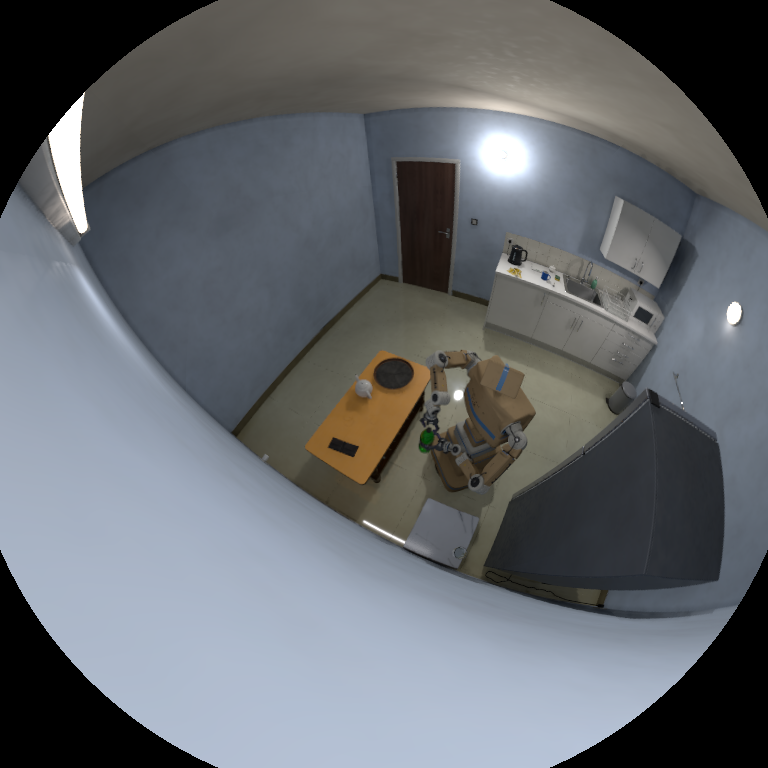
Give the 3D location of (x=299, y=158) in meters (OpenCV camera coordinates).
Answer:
(-0.831, -2.217, 1.674)

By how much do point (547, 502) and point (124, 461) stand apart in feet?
5.278

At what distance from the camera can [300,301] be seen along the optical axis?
2.661 metres

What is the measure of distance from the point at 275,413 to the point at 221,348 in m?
0.954

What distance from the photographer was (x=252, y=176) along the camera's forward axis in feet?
4.640

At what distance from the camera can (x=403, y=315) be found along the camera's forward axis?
3399 mm

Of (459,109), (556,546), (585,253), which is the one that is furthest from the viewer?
(585,253)

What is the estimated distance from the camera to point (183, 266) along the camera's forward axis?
4.335 feet

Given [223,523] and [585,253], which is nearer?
[223,523]

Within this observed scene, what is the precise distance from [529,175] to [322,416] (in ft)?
11.564

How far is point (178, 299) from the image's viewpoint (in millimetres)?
1397

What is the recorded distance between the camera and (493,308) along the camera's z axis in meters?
2.796

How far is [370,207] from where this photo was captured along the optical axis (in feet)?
9.797

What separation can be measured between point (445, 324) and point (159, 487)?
3401 mm

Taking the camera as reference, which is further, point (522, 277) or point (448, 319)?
point (448, 319)

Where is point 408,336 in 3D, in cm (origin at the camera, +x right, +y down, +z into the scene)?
(30.9, -60.0, 313.5)

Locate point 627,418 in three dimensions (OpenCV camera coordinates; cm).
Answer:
(97.8, 13.9, 66.9)

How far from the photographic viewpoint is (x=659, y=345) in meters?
1.594

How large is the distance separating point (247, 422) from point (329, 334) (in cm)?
155.5

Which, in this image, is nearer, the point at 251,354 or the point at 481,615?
the point at 481,615

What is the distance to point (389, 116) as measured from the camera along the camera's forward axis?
1822 mm

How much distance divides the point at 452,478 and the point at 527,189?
311.6 cm

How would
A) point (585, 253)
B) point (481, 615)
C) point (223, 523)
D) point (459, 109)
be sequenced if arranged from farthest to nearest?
point (585, 253) > point (459, 109) > point (481, 615) > point (223, 523)
